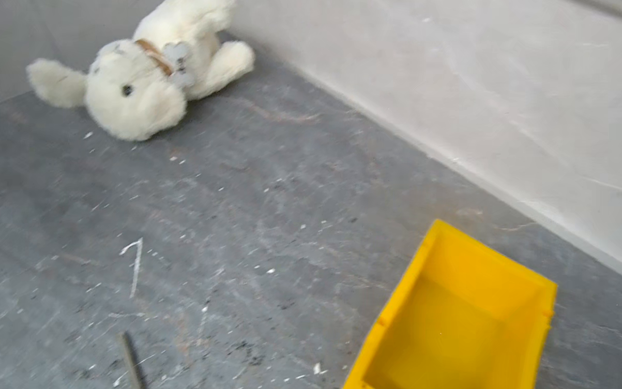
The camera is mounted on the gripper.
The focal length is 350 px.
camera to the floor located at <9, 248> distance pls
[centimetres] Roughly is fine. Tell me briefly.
Looks like 39 cm.
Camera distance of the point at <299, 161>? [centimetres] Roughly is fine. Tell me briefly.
It's about 50 cm away.
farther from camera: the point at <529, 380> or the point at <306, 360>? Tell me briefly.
The point at <306, 360> is further away.
